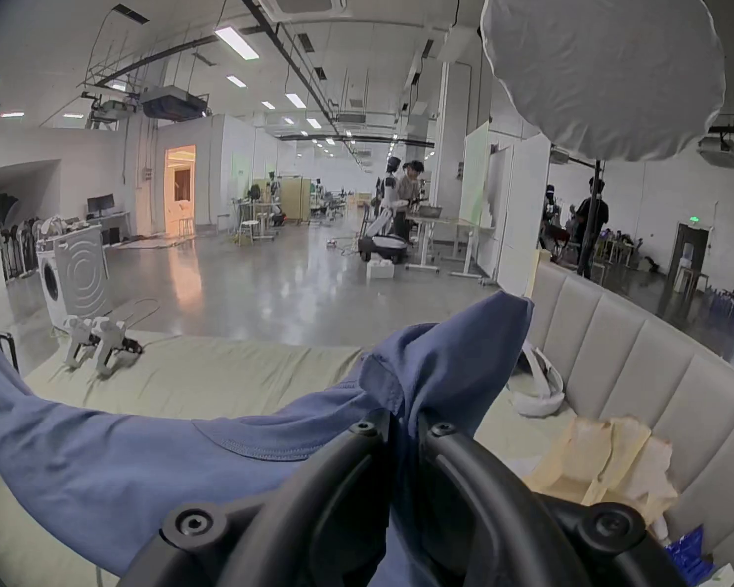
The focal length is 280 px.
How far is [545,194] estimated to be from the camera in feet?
6.684

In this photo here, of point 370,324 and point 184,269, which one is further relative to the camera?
point 184,269

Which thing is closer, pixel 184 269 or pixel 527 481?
pixel 527 481

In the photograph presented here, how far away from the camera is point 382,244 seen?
3951 mm

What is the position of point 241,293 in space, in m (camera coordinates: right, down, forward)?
(-1.382, -0.006, 2.922)

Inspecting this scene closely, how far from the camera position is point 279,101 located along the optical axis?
20.465 ft

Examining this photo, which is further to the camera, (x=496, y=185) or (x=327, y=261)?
(x=327, y=261)

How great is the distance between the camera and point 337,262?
417.4 cm

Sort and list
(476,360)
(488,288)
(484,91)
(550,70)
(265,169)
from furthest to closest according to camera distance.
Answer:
1. (265,169)
2. (484,91)
3. (488,288)
4. (550,70)
5. (476,360)

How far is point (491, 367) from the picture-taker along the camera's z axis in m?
0.104

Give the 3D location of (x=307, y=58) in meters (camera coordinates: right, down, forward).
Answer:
(-1.646, -5.680, 5.226)

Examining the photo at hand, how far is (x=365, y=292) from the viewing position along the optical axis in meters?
3.044

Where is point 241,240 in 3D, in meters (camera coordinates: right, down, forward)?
(-2.495, -1.042, 5.225)

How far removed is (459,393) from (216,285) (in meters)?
3.559

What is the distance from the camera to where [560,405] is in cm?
63.8

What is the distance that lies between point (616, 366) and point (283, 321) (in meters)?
2.281

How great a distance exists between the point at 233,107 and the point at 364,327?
728.1 centimetres

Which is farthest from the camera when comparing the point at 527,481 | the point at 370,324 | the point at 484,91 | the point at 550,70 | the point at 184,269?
the point at 484,91

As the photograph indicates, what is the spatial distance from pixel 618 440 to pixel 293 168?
766.5cm

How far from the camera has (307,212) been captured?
6.705m

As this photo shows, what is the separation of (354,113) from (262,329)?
678.6 centimetres

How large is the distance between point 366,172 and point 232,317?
5545mm

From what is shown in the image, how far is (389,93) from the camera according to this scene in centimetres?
612.9
